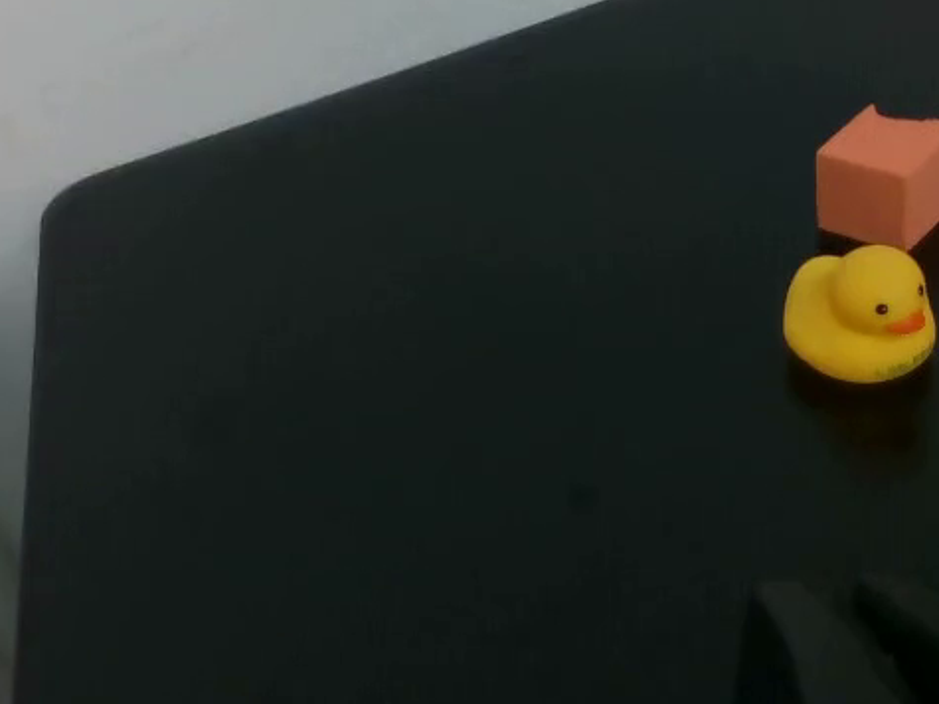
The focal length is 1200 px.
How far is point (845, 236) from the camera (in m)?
0.505
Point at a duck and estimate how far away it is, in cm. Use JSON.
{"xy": [860, 327], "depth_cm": 42.6}
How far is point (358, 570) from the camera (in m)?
0.432
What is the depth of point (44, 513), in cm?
50.1
